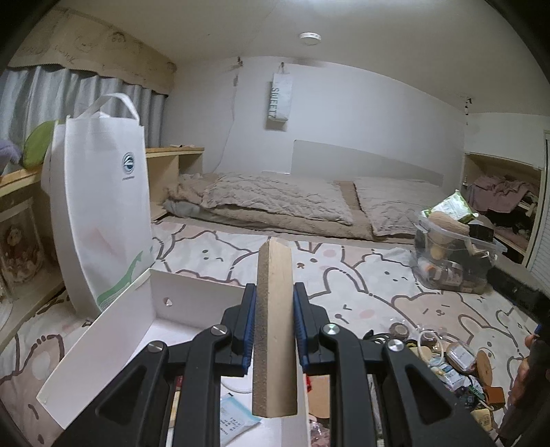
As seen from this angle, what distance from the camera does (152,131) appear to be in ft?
3.390

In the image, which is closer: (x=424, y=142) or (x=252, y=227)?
(x=252, y=227)

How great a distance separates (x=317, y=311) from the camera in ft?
0.304

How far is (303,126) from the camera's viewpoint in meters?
1.126

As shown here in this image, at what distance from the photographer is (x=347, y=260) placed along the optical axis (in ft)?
2.217

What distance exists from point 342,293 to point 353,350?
489mm

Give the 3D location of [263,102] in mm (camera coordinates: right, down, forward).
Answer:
(-55, -789, 1077)

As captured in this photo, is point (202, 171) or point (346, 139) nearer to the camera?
point (346, 139)

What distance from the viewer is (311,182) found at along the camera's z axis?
106.5 centimetres

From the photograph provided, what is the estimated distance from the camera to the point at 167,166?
900 millimetres

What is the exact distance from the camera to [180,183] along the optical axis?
922 millimetres

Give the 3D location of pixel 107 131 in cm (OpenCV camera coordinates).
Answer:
(-28.2, -17.9, 24.5)

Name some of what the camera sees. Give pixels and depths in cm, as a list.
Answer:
- open white box [151, 303]: 33.6 cm
- tan wooden slab [275, 272]: 11.1 cm
- white tote bag [100, 213]: 27.7 cm

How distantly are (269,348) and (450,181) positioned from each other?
1801mm

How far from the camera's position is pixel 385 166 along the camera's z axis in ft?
3.829

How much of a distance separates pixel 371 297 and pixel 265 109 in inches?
44.59

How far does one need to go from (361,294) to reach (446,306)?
296 mm

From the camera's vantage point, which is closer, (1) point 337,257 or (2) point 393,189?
(1) point 337,257
